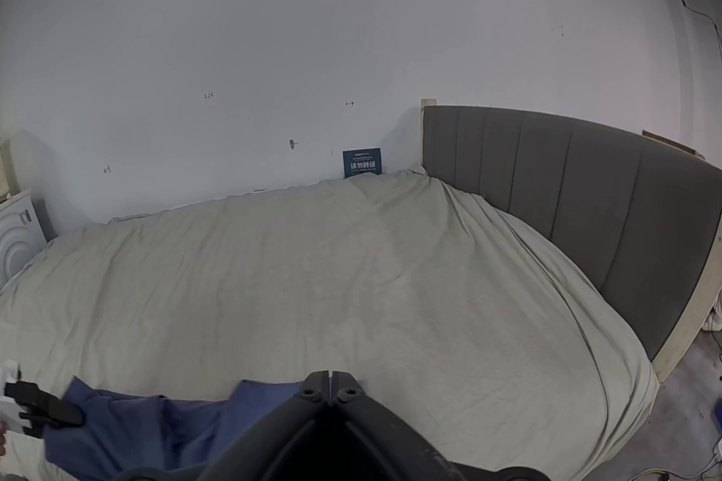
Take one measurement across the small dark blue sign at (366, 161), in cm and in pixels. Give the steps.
Real span ≈ 17.3 cm
Edges: (344, 164), (381, 160)
Apparent span = √((381 - 344)² + (164 - 160)²) = 37 px
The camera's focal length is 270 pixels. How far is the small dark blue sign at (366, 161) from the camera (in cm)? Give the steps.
Depth = focal length · real span / apparent span = 270 · 17.3 / 37 = 126.2 cm
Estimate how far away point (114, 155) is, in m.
1.000
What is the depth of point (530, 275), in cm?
43.0
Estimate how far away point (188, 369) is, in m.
0.347
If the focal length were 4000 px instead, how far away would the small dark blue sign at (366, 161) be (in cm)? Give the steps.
Depth = focal length · real span / apparent span = 4000 · 17.3 / 37 = 1870.3 cm
